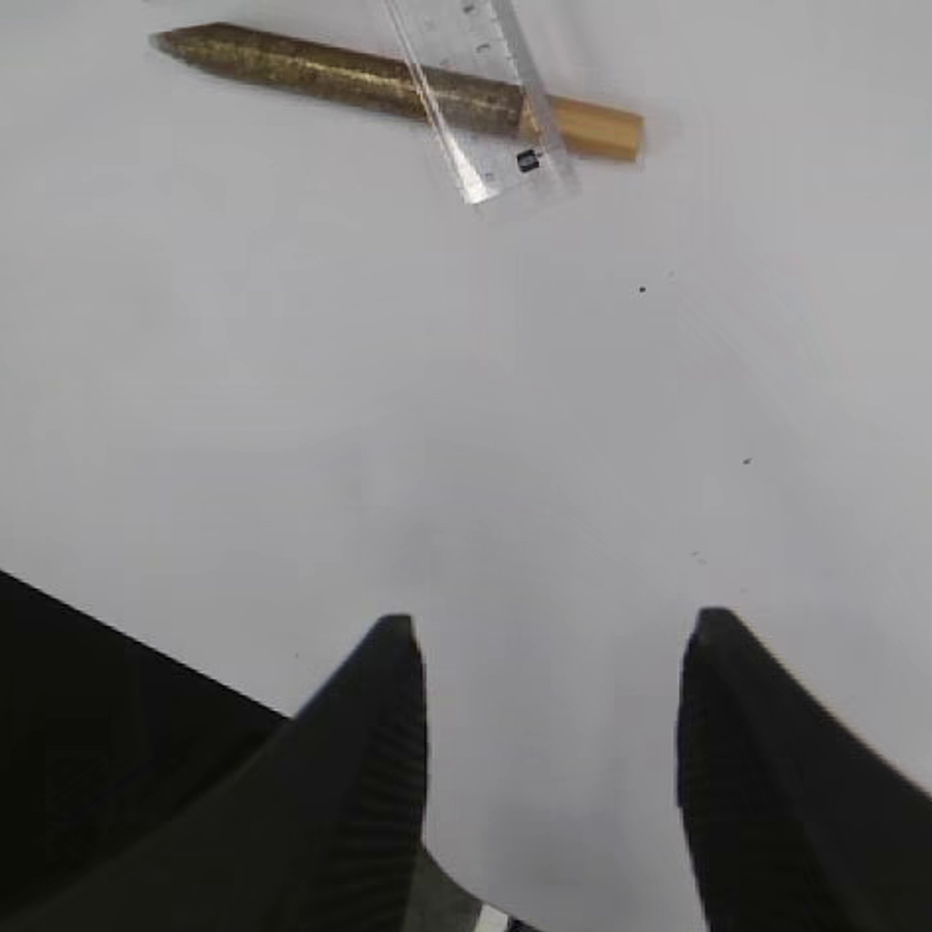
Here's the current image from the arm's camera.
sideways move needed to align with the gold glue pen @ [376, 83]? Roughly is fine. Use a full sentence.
The lateral shift required before the jaws line up with the gold glue pen @ [376, 83] is 41mm left.
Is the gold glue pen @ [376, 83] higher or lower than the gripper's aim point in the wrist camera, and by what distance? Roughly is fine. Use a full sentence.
To line the gripper up with the gold glue pen @ [376, 83] in its own frame, it must move 52mm up.
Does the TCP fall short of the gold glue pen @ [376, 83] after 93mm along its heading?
Yes.
